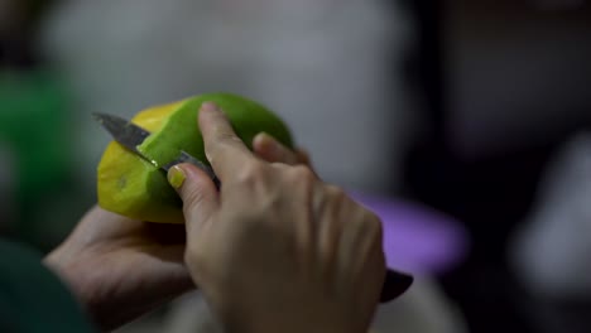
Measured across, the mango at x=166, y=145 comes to 6.9 cm.
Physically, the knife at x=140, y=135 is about 21.1 cm in length.
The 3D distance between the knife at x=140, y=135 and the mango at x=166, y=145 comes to 2.3 cm.
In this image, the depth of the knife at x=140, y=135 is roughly 72.2 cm.
